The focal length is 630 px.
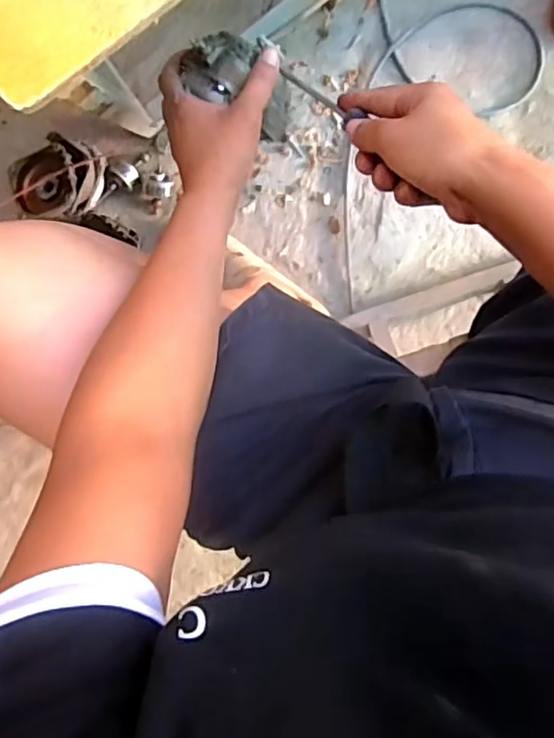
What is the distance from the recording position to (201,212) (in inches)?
17.46

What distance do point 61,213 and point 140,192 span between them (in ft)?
0.339

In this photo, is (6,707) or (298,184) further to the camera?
(298,184)

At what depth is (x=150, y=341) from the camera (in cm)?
38.5

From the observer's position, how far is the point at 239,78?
468mm

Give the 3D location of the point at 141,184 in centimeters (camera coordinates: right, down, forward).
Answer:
(-17.4, -23.7, 77.9)

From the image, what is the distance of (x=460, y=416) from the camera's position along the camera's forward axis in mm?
381

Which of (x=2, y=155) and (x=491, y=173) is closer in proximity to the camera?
(x=491, y=173)

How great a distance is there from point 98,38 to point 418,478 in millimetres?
325

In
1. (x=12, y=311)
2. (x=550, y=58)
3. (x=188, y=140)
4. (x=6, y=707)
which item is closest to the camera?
(x=6, y=707)

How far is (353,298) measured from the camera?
81.7cm

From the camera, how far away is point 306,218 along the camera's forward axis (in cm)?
80.2

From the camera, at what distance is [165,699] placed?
20.3 cm

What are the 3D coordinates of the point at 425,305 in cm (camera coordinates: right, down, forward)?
(19.2, -8.5, 80.6)

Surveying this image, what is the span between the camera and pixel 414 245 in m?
0.805

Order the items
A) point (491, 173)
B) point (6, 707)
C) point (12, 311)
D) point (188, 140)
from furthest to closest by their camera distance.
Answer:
point (188, 140) > point (12, 311) > point (491, 173) > point (6, 707)

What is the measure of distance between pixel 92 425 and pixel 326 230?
53.1 centimetres

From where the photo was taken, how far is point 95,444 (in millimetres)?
337

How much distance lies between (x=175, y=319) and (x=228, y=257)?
14.87 inches

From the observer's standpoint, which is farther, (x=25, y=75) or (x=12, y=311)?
(x=12, y=311)

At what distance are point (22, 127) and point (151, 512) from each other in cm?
67.5

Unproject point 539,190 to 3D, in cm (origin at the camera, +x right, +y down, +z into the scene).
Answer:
(14.1, -9.7, 32.9)

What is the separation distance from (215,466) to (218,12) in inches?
24.40
